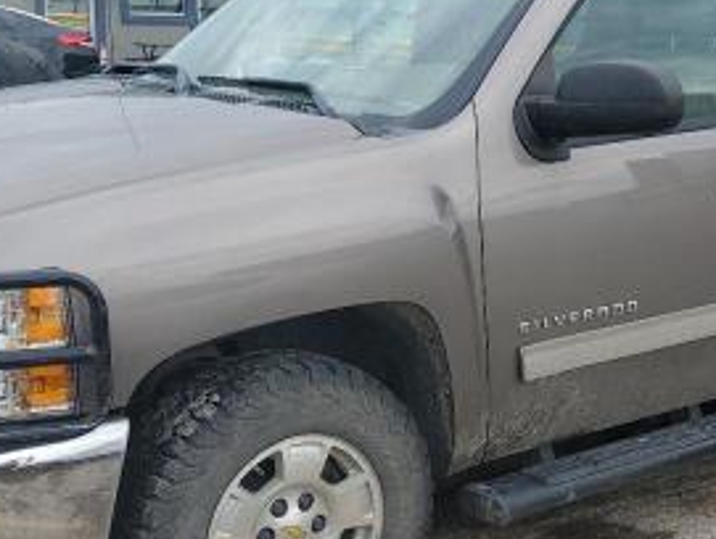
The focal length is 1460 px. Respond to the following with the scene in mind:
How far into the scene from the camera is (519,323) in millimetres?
3769

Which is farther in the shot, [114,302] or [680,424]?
[680,424]

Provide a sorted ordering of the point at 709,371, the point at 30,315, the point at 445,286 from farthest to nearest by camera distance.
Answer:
the point at 709,371 → the point at 445,286 → the point at 30,315

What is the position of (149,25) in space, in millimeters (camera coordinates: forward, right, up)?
(28906, -4063, 4768)

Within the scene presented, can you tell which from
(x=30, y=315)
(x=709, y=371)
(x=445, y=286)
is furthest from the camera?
(x=709, y=371)

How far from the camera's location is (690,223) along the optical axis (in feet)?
13.4

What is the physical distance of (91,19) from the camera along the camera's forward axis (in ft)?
93.5

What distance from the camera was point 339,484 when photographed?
11.5 ft

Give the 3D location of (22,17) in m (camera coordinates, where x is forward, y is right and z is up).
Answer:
(13.39, -3.02, 2.27)

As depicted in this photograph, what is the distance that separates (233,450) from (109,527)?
0.32m

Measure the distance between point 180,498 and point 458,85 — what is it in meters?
1.30

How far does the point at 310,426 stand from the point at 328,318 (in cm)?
35

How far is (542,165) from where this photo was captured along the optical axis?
12.4 ft

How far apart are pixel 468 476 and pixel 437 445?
1261mm

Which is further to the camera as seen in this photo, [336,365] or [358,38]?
[358,38]

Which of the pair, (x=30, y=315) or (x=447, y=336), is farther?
(x=447, y=336)

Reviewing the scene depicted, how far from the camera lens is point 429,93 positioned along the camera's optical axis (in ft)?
12.5

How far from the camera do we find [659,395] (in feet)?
13.8

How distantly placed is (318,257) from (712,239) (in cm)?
133

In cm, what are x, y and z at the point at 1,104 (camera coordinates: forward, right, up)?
(418, -100, 46)

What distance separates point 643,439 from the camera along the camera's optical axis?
4250 mm

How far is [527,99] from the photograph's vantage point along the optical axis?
12.4ft

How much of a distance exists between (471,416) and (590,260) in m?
0.53
